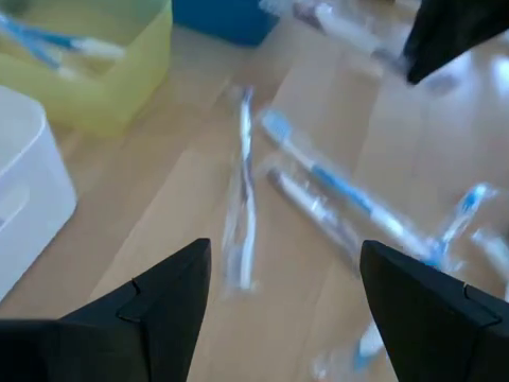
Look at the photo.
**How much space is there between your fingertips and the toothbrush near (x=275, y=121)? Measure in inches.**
approximately 8.7 inches

